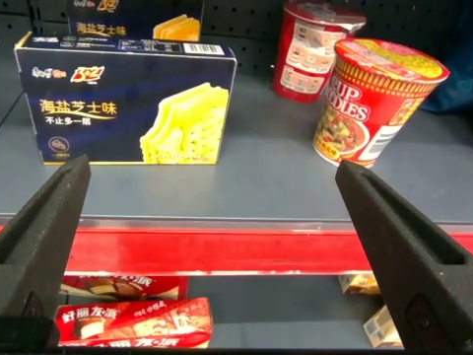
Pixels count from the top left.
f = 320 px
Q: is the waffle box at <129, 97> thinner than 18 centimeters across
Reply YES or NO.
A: YES
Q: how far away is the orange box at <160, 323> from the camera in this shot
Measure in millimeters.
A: 492
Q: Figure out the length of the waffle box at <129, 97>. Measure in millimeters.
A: 156
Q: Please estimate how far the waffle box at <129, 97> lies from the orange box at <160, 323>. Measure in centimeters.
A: 37.7
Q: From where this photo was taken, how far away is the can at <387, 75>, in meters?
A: 0.252
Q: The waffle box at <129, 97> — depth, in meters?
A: 0.248
